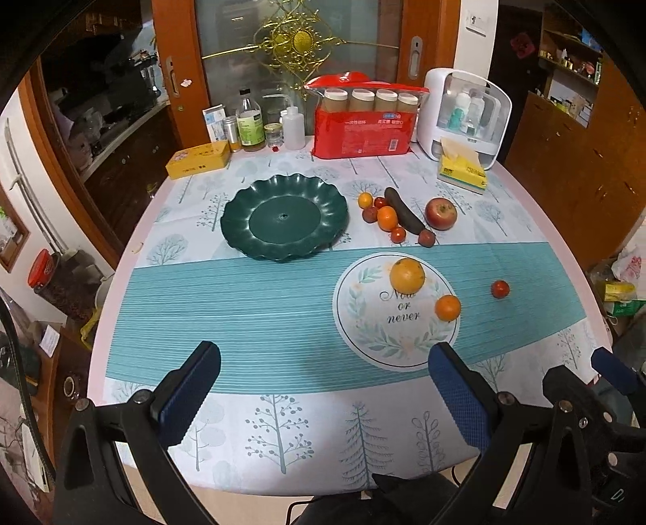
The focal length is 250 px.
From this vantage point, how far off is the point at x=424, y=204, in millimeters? approximately 512 millimeters
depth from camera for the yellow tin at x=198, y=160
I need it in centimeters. approximately 58.0 centimeters
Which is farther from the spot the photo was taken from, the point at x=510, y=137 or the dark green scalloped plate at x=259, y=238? the point at x=510, y=137
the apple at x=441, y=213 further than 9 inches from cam yes
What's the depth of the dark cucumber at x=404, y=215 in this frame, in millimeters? approximately 447 millimeters
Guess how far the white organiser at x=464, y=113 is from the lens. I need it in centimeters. approximately 54.7 centimeters
